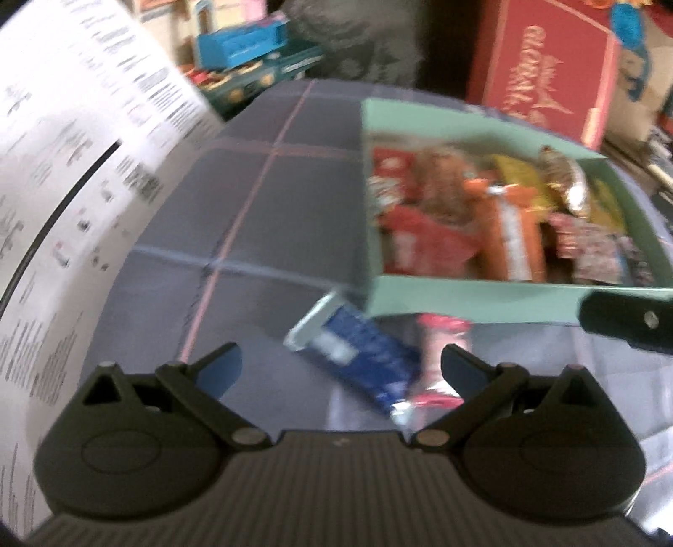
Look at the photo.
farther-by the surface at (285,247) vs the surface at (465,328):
4 cm
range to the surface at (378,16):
70 cm
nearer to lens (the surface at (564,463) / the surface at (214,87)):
the surface at (564,463)
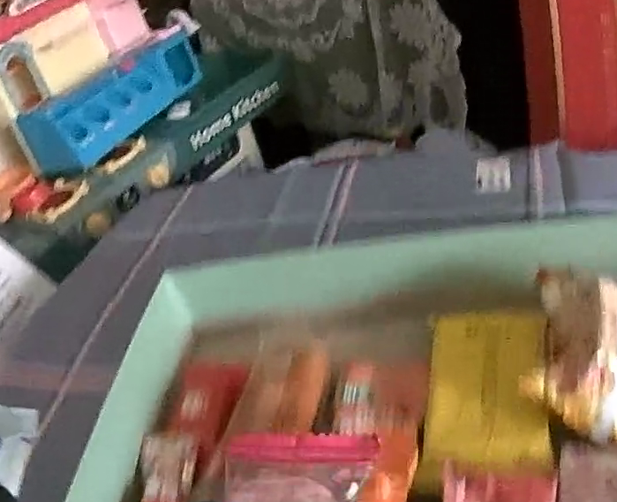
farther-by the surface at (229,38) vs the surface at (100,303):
63 cm
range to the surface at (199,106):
98 cm
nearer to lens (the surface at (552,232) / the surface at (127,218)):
the surface at (552,232)
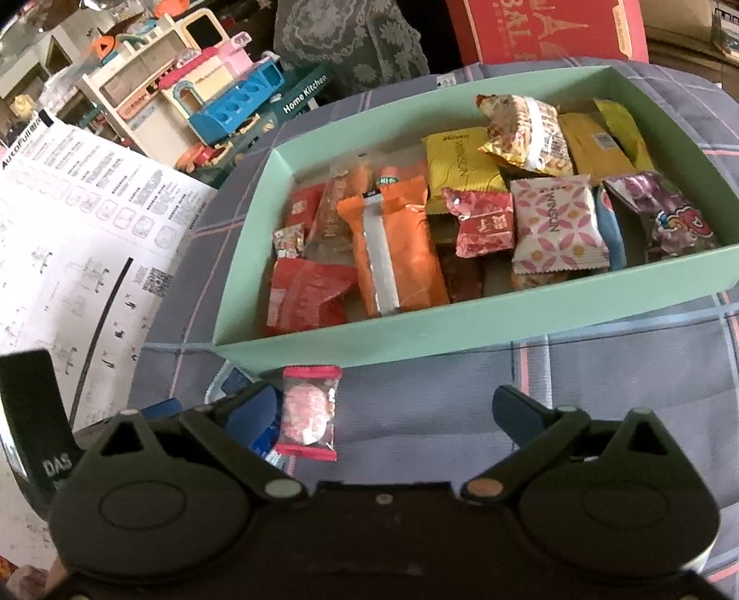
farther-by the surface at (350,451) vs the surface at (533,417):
12 cm
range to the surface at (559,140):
22 cm
